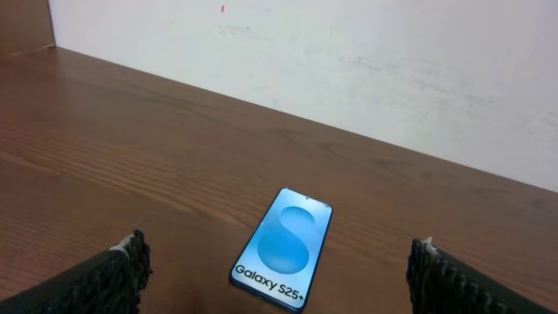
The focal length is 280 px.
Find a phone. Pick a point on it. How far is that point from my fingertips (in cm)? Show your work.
Where the fingertips would meet: pixel (278, 257), depth ≈ 9.5 cm
Phone: pixel (274, 267), depth ≈ 27.6 cm
Forward = object depth − fingertip depth = 27.6 − 9.5 = 18.1 cm
Right of the fingertips ≈ -0.6 cm
Down from the fingertips ≈ 7.4 cm
Distance = √(forward² + right² + down²) = √(18.1² + (-0.6)² + 7.4²) = 19.6 cm
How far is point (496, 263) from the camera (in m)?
0.37
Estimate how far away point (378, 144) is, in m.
0.60
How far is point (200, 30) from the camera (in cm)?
55.4
